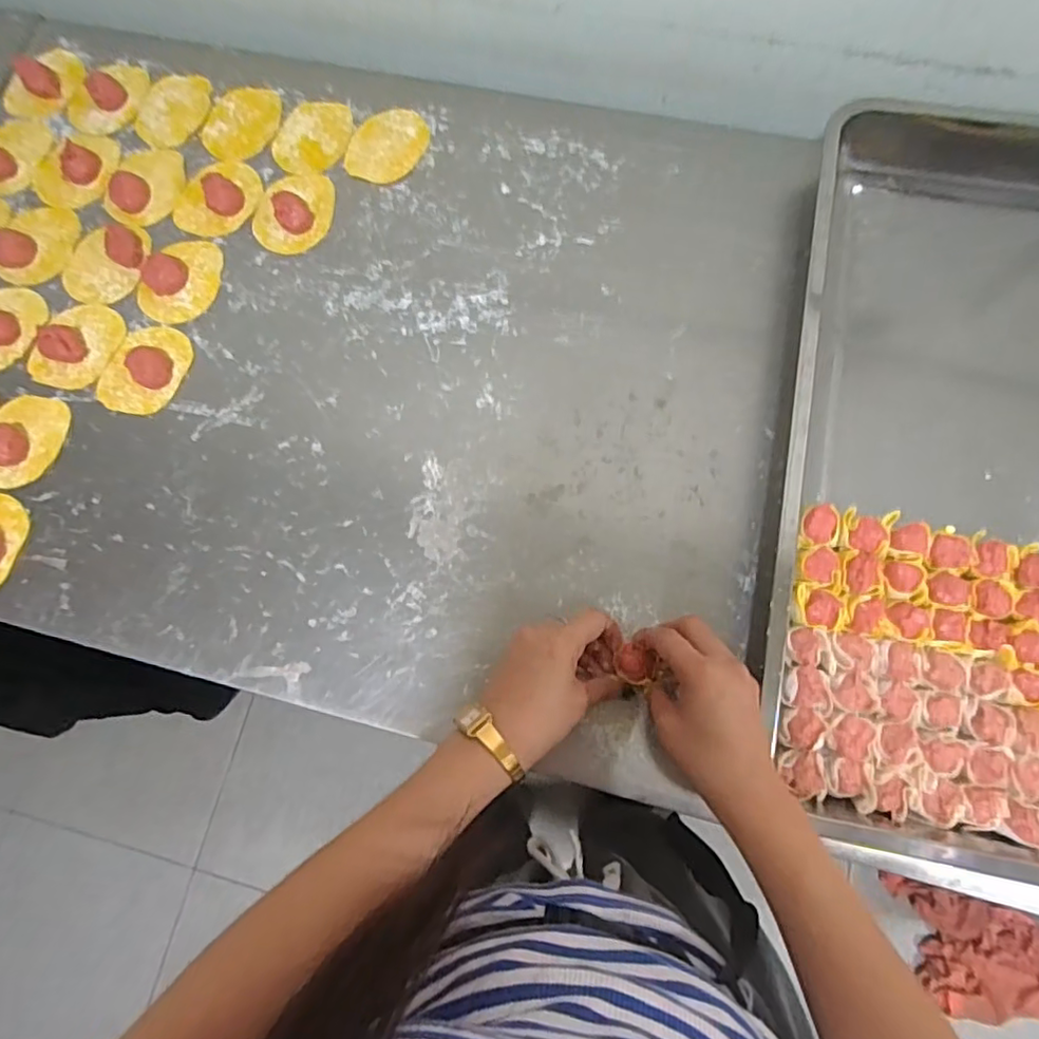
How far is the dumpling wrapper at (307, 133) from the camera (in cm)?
61.6
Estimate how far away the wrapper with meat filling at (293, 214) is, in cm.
58.8
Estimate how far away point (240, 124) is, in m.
0.621
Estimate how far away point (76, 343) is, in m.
0.563
